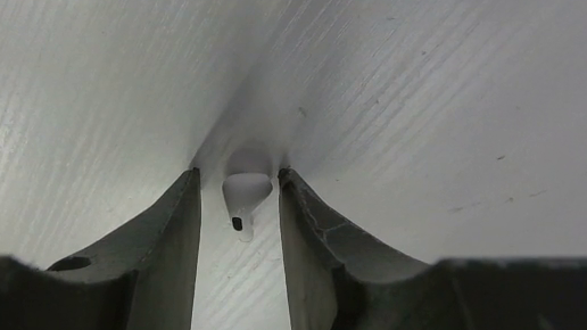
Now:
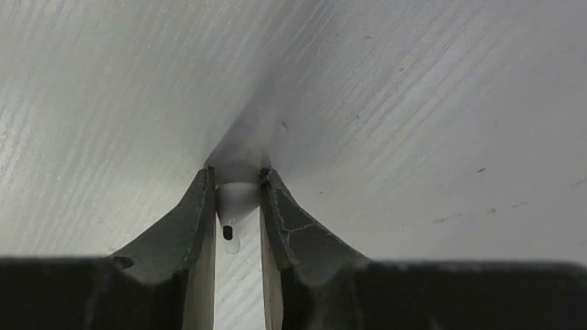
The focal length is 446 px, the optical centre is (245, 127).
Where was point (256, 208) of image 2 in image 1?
[269, 200]
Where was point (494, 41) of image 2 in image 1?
[520, 23]
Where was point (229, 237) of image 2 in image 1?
[239, 228]
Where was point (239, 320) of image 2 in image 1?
[249, 311]
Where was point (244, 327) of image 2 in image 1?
[254, 318]
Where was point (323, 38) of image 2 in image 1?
[345, 19]
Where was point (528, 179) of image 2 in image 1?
[548, 167]
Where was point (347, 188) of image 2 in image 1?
[364, 176]
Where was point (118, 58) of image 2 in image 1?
[132, 40]
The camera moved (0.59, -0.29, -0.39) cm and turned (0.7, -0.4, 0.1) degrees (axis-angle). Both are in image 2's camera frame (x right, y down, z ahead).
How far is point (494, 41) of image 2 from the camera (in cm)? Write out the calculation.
Same point in image 1: (520, 23)
Lens distortion: small
Without the rotation = (520, 23) rotated by (-0.7, 0.4, -0.1) degrees = (523, 28)
Shift in x = 523 - 494 = 29 px
Pixels from centre = 523 - 245 = 278 px
Depth = (focal length * move right - pixels from centre * move ahead) / shift = (446 * 0.59 - 278 * (-0.39)) / 29 = (263.14 - (-108.42)) / 29 = 371.56 / 29 = 12.8 cm
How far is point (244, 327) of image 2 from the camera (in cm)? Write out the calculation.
Same point in image 1: (254, 318)
Lens distortion: small
Without the rotation = (254, 318) rotated by (-0.7, 0.4, -0.1) degrees = (258, 324)
Shift in x = 258 - 244 = 14 px
Pixels from centre = 258 - 245 = 13 px
Depth = (focal length * move right - pixels from centre * move ahead) / shift = (446 * 0.59 - 13 * (-0.39)) / 14 = (263.14 - (-5.07)) / 14 = 268.21 / 14 = 19.2 cm
